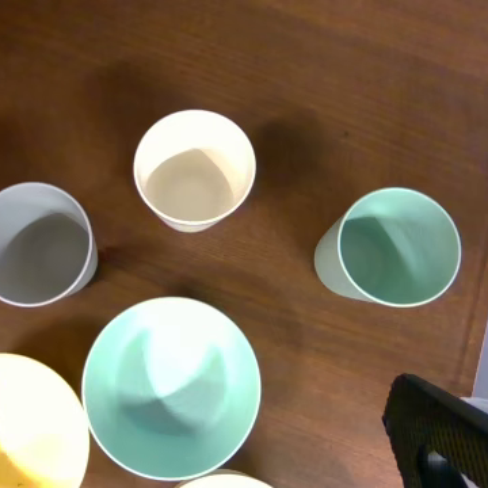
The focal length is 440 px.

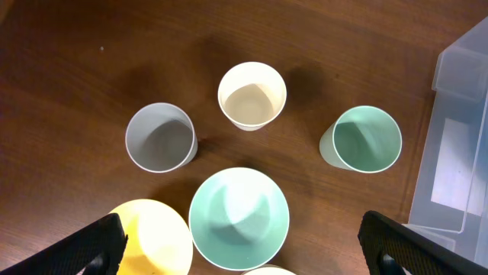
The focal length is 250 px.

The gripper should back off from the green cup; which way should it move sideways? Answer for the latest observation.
left
